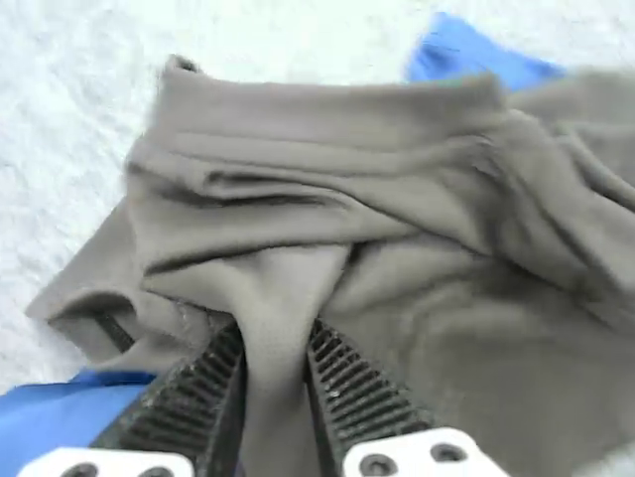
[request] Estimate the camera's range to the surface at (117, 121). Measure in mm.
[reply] 212 millimeters, roughly.
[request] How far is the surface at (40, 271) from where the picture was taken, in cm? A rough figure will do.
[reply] The surface at (40, 271) sits about 20 centimeters away.
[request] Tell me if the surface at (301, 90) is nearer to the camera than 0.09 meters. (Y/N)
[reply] N
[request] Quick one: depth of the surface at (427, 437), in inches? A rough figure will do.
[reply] It's 3 inches away.
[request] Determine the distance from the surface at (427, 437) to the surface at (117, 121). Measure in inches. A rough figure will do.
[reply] They're about 8 inches apart.
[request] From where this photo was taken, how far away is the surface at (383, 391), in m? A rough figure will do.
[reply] Roughly 0.09 meters from the viewpoint.
